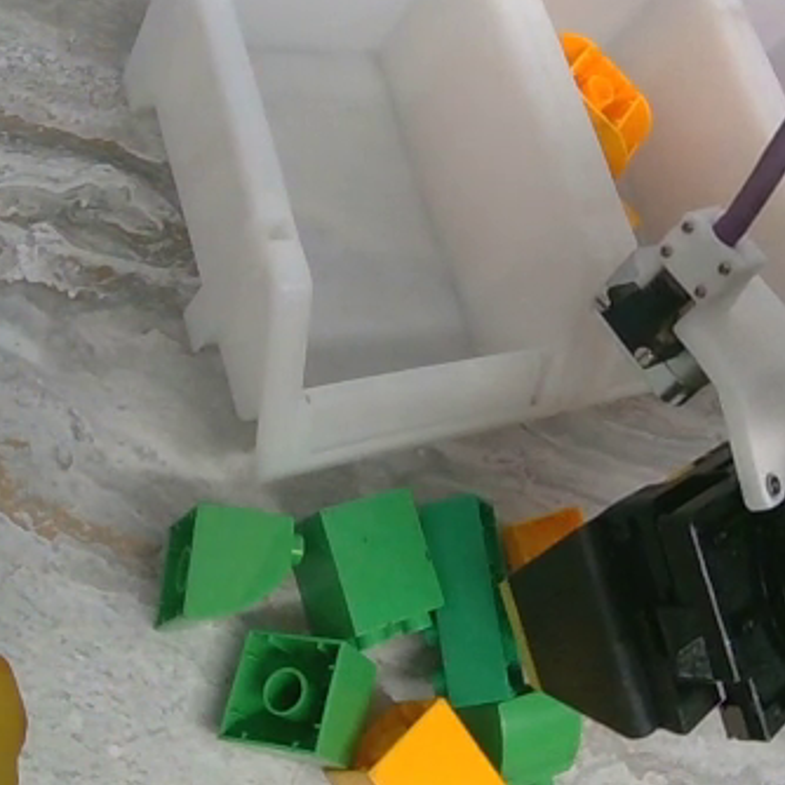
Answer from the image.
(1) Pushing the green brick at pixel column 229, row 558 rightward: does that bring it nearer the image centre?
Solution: Yes
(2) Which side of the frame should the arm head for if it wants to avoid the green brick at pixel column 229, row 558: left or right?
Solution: Right
